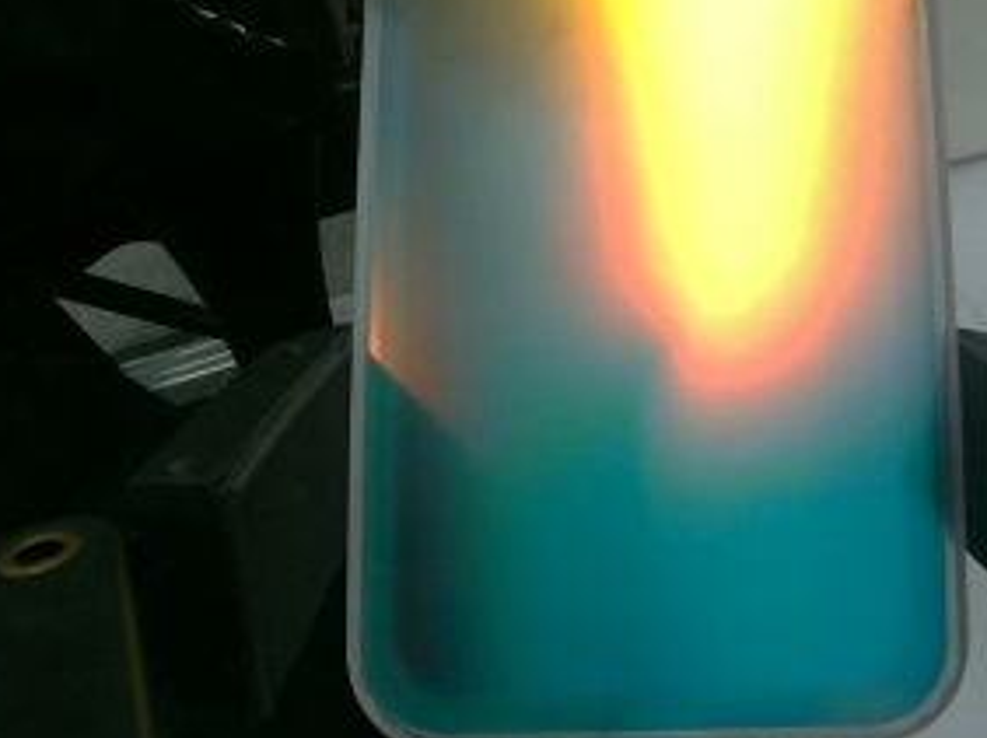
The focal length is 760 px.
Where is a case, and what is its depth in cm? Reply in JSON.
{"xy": [652, 327], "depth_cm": 8.2}
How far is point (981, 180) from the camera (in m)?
0.338
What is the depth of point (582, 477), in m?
0.081
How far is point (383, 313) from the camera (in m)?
0.082
